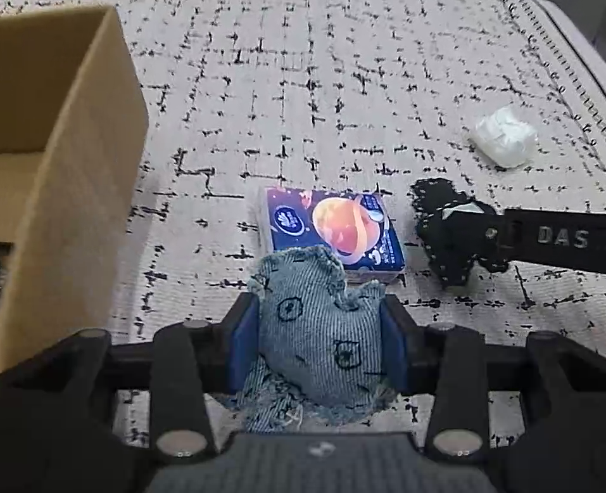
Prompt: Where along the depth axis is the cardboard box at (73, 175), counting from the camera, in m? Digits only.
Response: 0.149

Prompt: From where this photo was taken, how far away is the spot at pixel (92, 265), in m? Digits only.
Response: 0.164

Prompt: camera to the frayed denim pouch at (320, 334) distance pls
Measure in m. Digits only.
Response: 0.134

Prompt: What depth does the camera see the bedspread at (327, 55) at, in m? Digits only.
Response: 0.374

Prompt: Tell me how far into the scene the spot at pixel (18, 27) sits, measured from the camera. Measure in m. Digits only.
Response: 0.183

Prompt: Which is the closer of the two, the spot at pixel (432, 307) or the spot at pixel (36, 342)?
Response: spot at pixel (36, 342)

